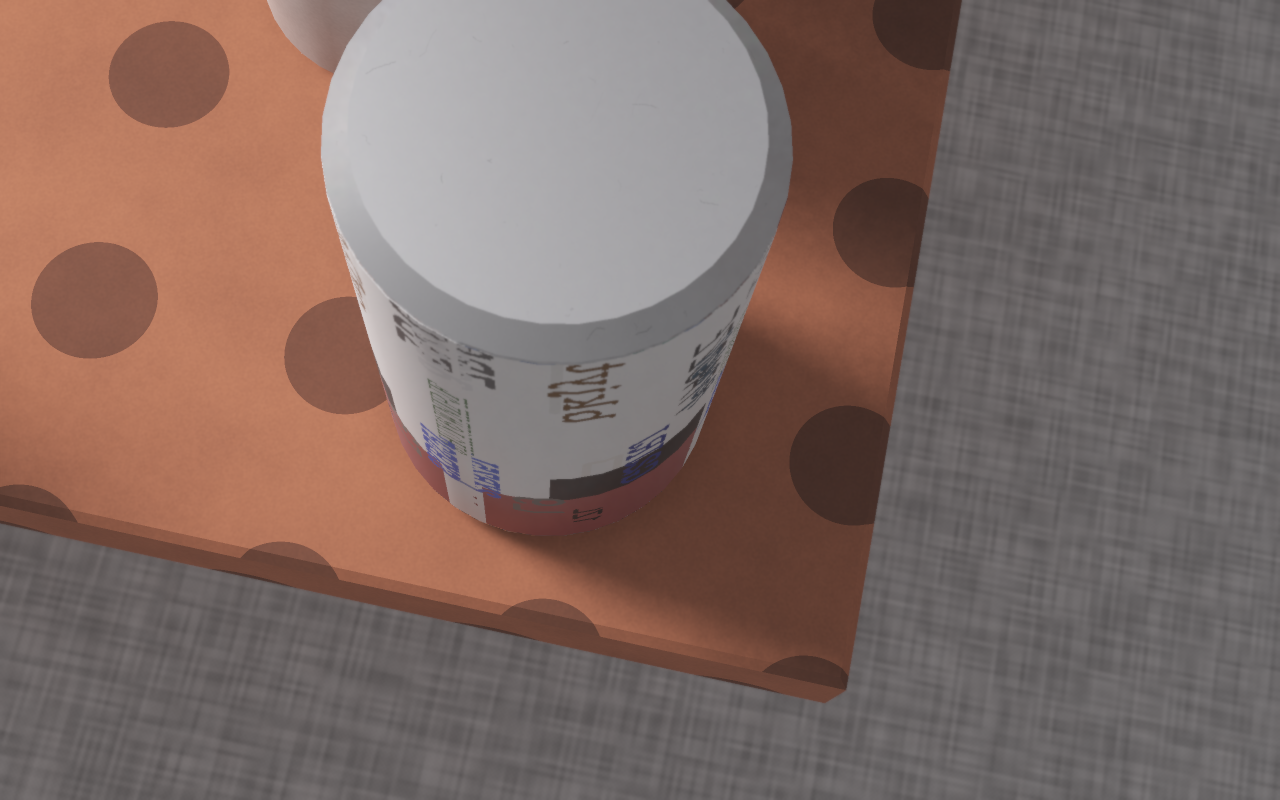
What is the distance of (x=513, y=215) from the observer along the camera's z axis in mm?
217

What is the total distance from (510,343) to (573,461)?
0.183 feet

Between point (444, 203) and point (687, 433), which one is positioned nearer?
point (444, 203)

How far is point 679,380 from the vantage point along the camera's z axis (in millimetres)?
244

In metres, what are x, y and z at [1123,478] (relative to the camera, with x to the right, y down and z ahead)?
(0.348, 0.056, 1.158)

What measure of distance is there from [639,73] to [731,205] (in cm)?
2.3

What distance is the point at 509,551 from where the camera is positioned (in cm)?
32.8

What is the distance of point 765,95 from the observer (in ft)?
0.740

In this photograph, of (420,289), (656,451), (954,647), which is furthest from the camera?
(954,647)

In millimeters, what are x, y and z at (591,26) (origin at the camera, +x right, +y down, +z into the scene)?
(-7, -52, 226)

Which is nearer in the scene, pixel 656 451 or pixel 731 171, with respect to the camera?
pixel 731 171

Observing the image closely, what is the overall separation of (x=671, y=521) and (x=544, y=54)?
5.17 inches

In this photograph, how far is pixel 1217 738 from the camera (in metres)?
1.109

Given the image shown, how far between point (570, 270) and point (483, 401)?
0.033 meters

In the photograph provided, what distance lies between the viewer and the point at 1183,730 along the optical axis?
1.109 meters

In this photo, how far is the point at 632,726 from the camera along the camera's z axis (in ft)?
3.560

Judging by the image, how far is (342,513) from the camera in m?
0.328

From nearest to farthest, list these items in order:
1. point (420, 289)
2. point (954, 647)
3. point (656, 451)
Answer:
point (420, 289), point (656, 451), point (954, 647)

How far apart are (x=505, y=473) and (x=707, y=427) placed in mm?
71

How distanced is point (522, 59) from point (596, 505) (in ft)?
0.342

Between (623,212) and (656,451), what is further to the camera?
(656,451)

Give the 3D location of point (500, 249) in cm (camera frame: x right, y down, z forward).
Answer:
(-1.9, -2.0, 21.6)

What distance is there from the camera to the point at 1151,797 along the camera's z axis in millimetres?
1095
